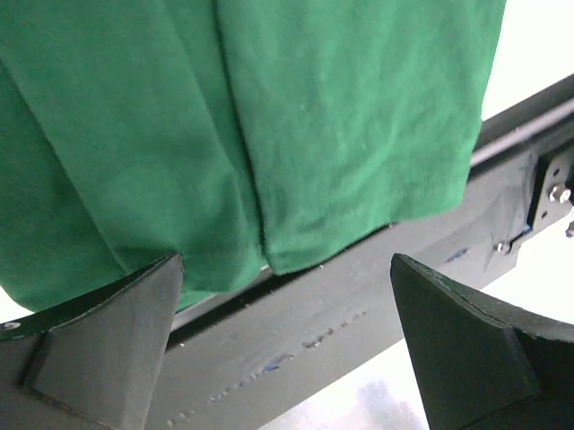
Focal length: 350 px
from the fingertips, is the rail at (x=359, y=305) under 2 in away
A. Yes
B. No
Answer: B
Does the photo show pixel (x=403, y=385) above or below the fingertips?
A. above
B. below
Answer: B
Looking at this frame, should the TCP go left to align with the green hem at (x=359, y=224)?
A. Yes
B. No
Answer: B
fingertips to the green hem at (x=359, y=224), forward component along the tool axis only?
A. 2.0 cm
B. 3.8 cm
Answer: B
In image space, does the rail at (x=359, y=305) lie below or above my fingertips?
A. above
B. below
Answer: B
